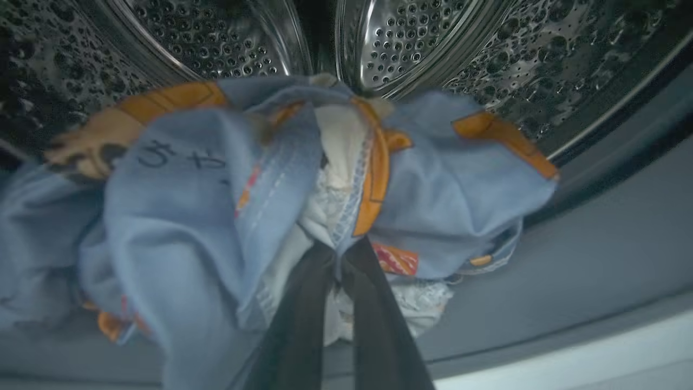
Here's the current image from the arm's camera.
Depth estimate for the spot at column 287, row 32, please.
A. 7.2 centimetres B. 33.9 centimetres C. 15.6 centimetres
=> B
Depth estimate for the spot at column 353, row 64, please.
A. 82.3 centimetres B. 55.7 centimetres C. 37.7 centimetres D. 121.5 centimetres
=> C
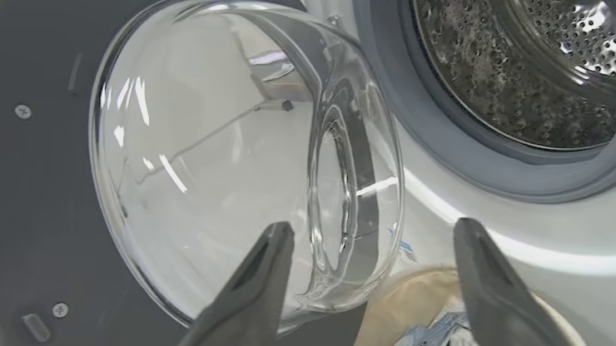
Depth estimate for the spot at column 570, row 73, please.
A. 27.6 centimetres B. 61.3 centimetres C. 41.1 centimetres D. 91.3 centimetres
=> B
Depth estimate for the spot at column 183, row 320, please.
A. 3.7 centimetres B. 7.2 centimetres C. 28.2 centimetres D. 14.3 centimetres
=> C
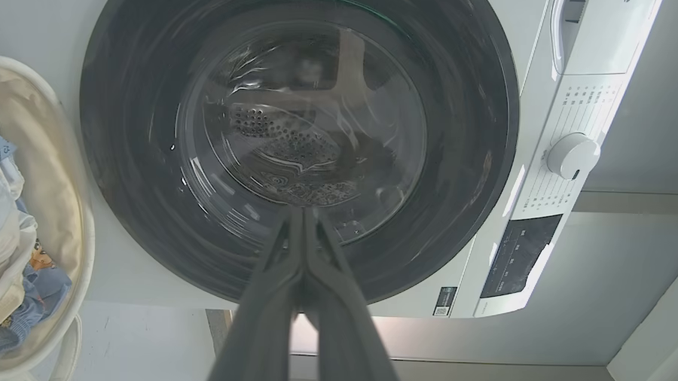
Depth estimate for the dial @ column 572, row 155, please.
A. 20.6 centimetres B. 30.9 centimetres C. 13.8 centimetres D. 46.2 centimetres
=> D
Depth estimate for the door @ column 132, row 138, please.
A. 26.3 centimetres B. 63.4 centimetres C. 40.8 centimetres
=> C
